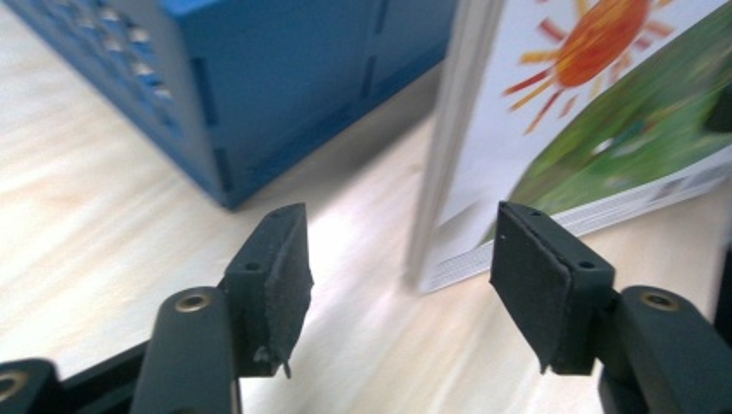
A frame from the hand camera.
What's the distance from my viewpoint to the spot at pixel (589, 314)? Reply in plain English.
=> Close to 2.5 inches.
Who's closer to the camera, the spot at pixel (309, 19) or the spot at pixel (80, 76)? Reply in plain English.
=> The spot at pixel (309, 19) is closer.
From this vantage point, how far off is the spot at pixel (394, 364)? Reply in plain English.
=> 5.4 inches.
Which is nearest the camera out of the spot at pixel (584, 83) and the spot at pixel (663, 276)? Reply in plain English.
=> The spot at pixel (584, 83).
So how far away from us is the spot at pixel (378, 144) in this picture? Reply in plain English.
=> 7.7 inches or so.
